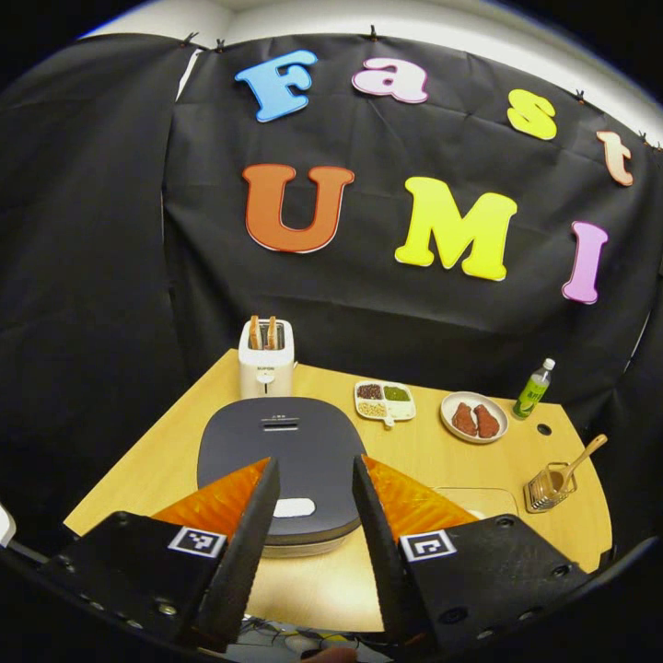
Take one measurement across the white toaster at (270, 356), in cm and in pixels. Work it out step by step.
Real size ≈ 11.2 cm
Opposite edges: (238, 358), (295, 356)
Size in the image = sqrt((295 - 238)^2 + (358 - 356)^2) = 57 px
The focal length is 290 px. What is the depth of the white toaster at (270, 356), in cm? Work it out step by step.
Distance = focal length * real size / size in the image = 290 * 11.2 / 57 = 57.0 cm
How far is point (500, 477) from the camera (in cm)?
45.6
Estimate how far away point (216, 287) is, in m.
0.854
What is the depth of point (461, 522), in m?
0.075
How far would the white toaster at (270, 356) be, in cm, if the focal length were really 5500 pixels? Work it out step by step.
Distance = focal length * real size / size in the image = 5500 * 11.2 / 57 = 1080.7 cm
